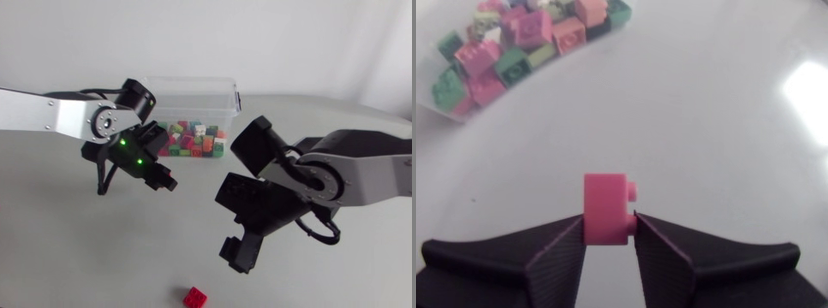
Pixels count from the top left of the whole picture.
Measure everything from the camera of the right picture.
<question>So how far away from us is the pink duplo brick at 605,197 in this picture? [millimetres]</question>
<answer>94 millimetres.</answer>
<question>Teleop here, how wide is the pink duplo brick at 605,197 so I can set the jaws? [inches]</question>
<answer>0.8 inches.</answer>
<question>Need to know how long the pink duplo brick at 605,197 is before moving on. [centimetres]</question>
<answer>3.2 centimetres.</answer>
